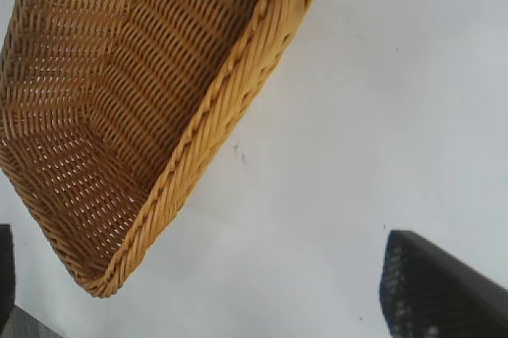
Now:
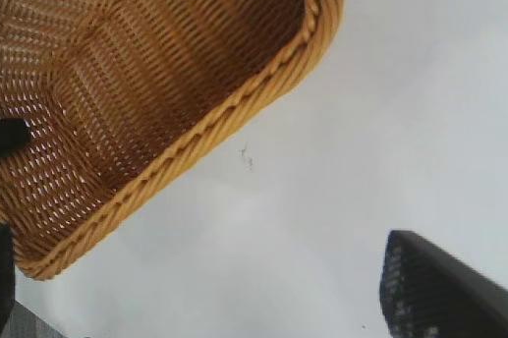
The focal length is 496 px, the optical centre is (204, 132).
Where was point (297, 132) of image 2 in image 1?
[290, 128]
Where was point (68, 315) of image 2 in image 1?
[69, 318]
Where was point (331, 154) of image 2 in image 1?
[325, 149]
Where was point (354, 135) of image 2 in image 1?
[346, 129]
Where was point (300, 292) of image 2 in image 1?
[298, 287]
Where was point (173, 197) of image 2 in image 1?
hidden
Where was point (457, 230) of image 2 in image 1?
[451, 221]
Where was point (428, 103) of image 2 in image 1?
[419, 96]
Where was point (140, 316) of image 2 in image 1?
[140, 317]
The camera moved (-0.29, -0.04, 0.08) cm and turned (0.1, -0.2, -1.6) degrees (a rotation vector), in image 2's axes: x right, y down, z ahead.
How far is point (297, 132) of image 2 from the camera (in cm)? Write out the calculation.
Same point in image 1: (290, 128)
Lens distortion: small
With the camera's turn undone = (290, 128) rotated by (-0.1, 0.2, 1.6) degrees = (292, 131)
Parallax in x = 292 − 297 = -5 px, too small to triangulate
Estimated depth ≈ 32.0 cm
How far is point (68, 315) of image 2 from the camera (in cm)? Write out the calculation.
Same point in image 1: (69, 318)
Lens distortion: small
With the camera's turn undone = (69, 318) rotated by (-0.1, 0.2, 1.6) degrees = (66, 315)
Parallax in x = 66 − 68 = -2 px, too small to triangulate
Estimated depth ≈ 56.5 cm
